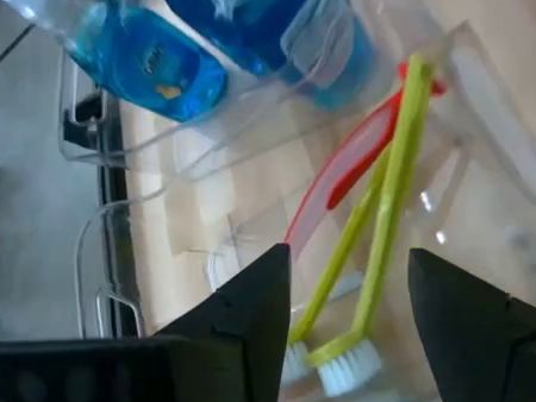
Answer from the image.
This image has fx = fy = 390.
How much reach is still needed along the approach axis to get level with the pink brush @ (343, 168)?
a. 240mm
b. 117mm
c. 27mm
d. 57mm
b
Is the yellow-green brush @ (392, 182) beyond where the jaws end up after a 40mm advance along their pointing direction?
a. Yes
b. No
a
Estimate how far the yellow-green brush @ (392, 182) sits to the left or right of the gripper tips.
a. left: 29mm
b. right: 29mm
b
